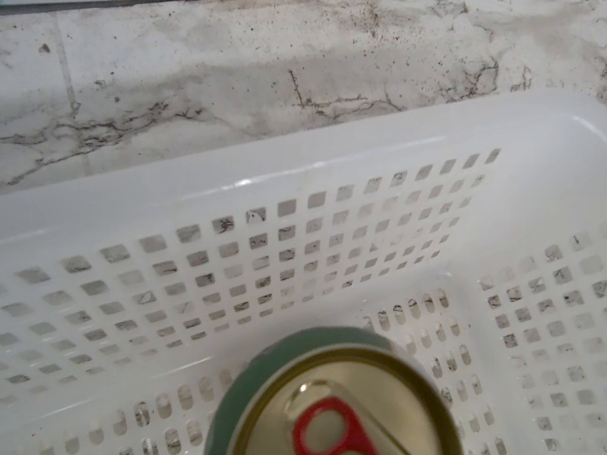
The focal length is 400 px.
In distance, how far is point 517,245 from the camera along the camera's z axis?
0.558 ft

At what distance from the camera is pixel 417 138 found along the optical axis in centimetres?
13.1

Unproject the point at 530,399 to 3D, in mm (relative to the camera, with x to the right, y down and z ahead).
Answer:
(110, 78, 178)

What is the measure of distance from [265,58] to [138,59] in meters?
0.07

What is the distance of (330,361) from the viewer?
0.292 ft

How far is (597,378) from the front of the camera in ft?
0.48

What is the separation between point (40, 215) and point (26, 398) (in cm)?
9.1

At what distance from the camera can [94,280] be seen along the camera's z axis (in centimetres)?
12.2

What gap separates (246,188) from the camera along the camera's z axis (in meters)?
0.12

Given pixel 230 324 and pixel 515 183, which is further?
pixel 230 324

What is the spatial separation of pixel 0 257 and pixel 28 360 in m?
0.05

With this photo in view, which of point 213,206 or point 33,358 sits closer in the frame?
point 213,206

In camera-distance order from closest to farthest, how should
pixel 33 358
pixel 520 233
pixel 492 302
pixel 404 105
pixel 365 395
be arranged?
pixel 365 395 < pixel 33 358 < pixel 520 233 < pixel 492 302 < pixel 404 105

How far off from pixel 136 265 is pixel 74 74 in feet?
0.52

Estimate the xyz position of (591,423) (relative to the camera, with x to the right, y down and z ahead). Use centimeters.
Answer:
(12.1, 7.7, 15.1)

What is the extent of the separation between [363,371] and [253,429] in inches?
1.05

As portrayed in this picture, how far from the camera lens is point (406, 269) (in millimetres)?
205

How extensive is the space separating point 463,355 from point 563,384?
0.169 feet

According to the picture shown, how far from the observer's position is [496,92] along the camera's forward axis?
277mm

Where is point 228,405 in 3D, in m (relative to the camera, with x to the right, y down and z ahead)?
(-0.016, 0.038, 0.090)

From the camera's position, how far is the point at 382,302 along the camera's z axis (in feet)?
0.69

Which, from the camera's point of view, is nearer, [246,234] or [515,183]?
[246,234]

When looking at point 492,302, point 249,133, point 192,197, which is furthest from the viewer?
point 249,133
